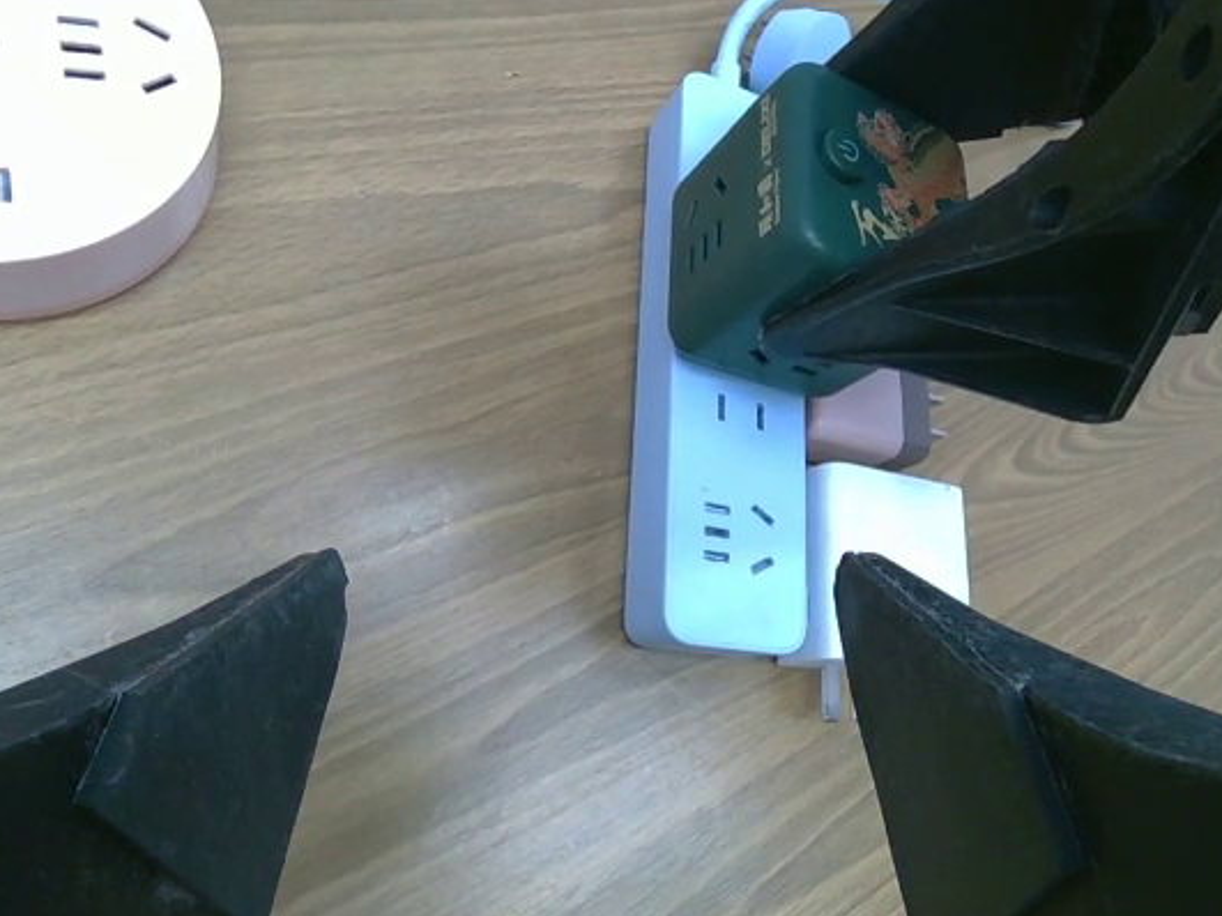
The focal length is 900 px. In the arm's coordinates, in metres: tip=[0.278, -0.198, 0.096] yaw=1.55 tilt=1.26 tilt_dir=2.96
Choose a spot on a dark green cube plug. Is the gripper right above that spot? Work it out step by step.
Dark green cube plug: pixel (827, 176)
Going straight down, the gripper lands at: (450, 640)
Gap right in the picture ≈ 0.054 m
Gap up in the picture ≈ 0.092 m
Picture right, in the arm's axes = (cos(yaw), sin(yaw)) = (cos(1.55), sin(1.55)) = (0.021, 1.000)
Picture up, in the arm's axes = (-sin(yaw), cos(yaw)) = (-1.000, 0.021)
Move = gap right * picture right + gap up * picture up = 0.054 * (0.021, 1.000) + 0.092 * (-1.000, 0.021) = (-0.091, 0.056) m
New position = tip + move = (0.278, -0.198) + (-0.091, 0.056) = (0.187, -0.142) m
Distance to move = sqrt((-0.091)^2 + 0.056^2) = 0.107 m
Lined up (within 0.02 m)? 0.107 >= 0.02, so no
